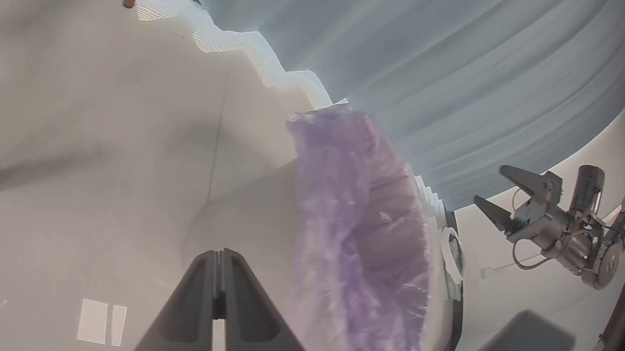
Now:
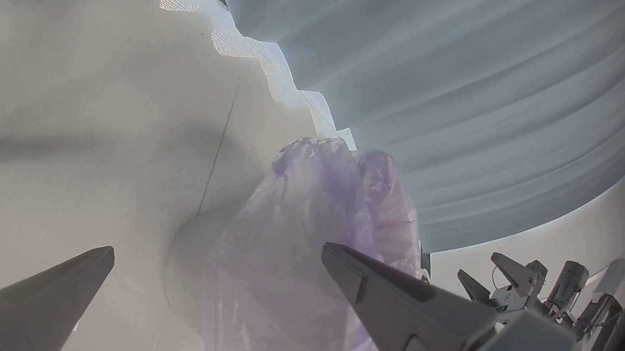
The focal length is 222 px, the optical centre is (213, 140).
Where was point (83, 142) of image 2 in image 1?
[90, 156]
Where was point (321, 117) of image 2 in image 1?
[315, 94]
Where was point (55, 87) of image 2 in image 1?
[56, 112]
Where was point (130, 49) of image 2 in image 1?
[118, 64]
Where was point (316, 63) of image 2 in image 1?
[299, 42]
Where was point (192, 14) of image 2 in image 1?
[171, 20]
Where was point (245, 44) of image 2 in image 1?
[227, 38]
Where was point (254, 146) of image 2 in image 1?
[253, 133]
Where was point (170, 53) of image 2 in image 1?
[156, 60]
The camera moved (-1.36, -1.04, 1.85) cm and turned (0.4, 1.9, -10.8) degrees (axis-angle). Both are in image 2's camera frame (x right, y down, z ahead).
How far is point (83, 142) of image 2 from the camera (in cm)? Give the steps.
Match in image 1: (90, 156)
Lens distortion: too large to triangulate
Estimated depth ≈ 25.0 cm
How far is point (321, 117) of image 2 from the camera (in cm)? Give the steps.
Match in image 1: (315, 94)
Lens distortion: too large to triangulate
Estimated depth ≈ 66.7 cm
